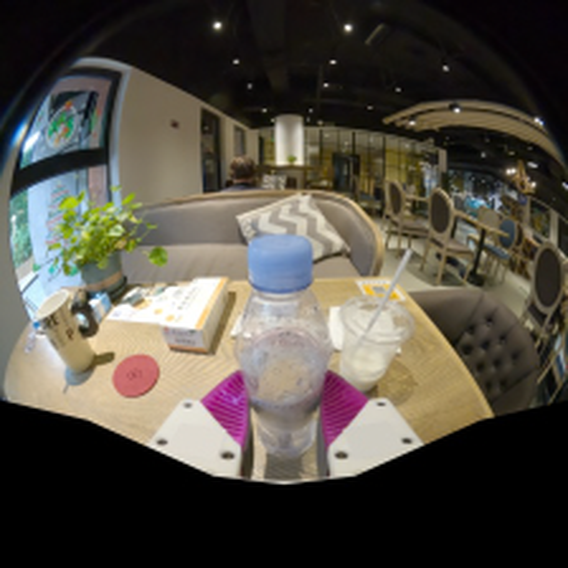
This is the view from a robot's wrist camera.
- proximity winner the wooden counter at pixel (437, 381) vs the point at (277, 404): The point at (277, 404)
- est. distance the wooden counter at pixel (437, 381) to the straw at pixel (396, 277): 0.2 m
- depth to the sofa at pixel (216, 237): 1.4 m
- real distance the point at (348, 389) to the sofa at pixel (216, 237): 1.4 m
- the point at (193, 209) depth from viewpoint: 1.3 m
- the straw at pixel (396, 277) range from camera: 0.2 m
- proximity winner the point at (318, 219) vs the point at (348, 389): The point at (348, 389)
